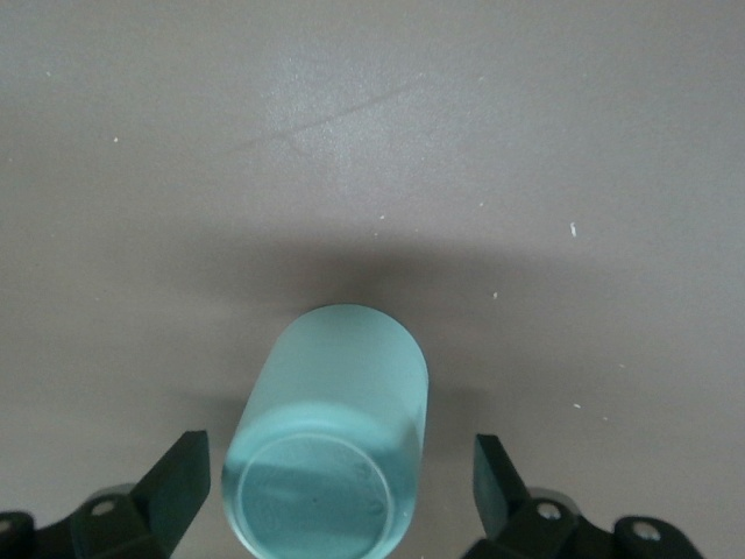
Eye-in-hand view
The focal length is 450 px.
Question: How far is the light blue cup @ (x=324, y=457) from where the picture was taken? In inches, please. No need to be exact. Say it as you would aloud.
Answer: Five inches

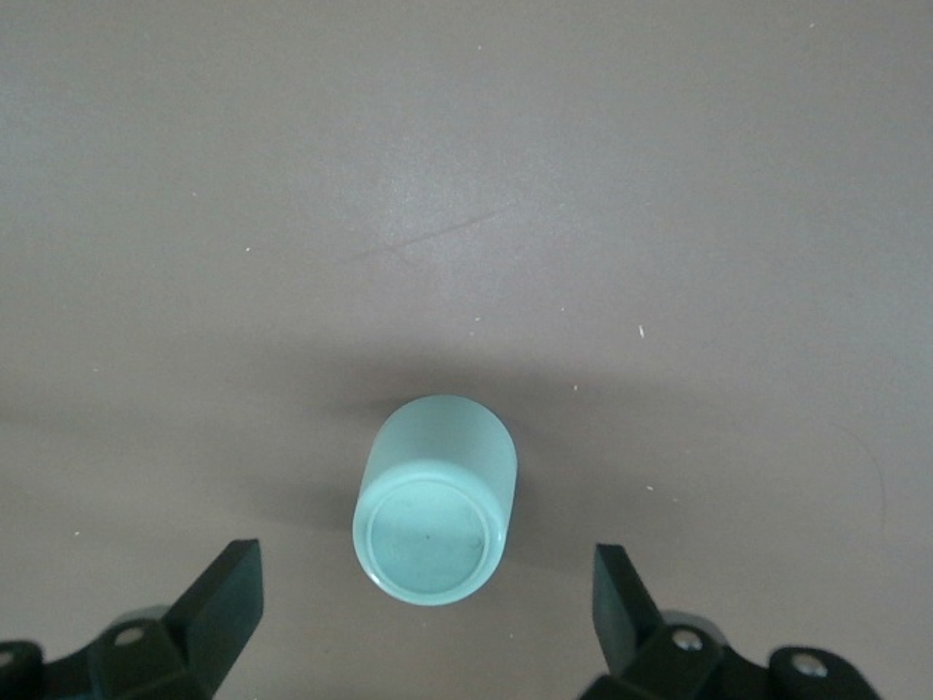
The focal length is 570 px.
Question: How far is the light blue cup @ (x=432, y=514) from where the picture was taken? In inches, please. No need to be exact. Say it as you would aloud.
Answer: Eight inches

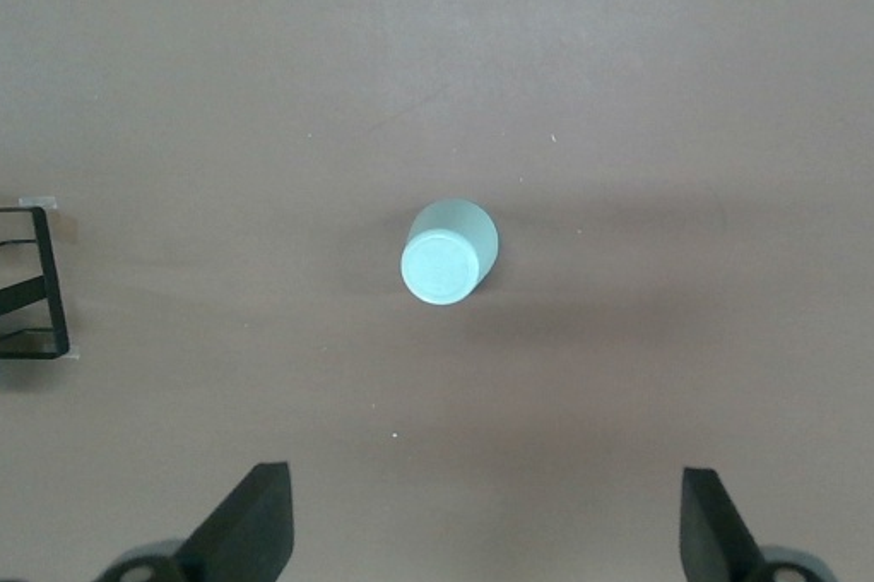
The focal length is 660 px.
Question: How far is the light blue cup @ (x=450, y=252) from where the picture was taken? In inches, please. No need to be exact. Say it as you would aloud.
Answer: Nineteen inches

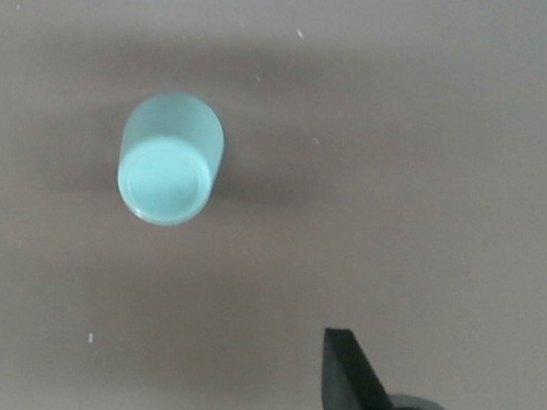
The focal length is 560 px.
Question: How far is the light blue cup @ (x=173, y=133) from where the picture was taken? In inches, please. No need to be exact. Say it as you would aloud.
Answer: Thirteen inches

